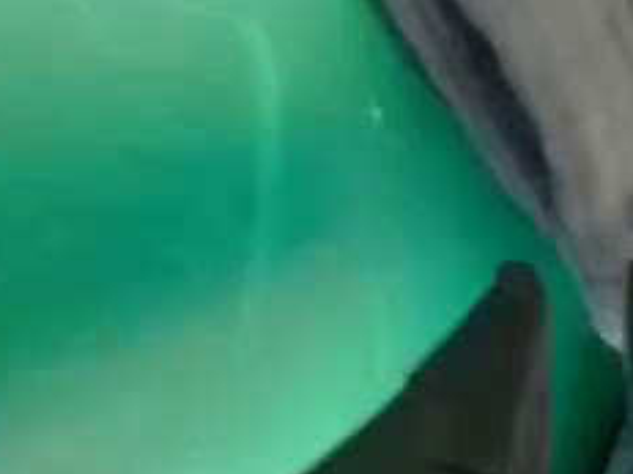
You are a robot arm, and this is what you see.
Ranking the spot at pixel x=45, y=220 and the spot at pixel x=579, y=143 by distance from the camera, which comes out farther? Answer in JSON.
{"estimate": "spot at pixel x=579, y=143"}
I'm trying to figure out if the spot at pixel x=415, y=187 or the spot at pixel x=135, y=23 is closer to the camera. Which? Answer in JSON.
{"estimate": "spot at pixel x=135, y=23"}
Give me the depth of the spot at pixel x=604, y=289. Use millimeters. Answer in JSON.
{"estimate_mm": 120}
